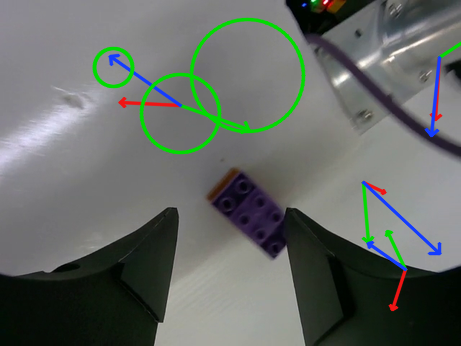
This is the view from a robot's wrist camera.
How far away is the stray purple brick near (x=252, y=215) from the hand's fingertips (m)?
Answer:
0.055 m
